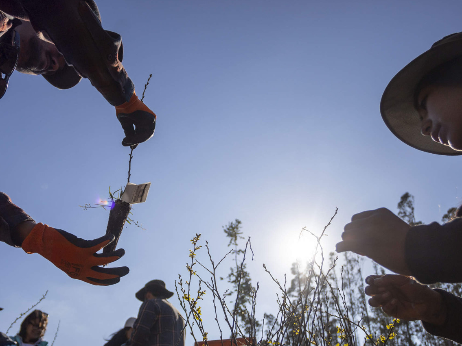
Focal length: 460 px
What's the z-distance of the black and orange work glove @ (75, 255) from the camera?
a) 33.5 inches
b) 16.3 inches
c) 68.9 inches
a
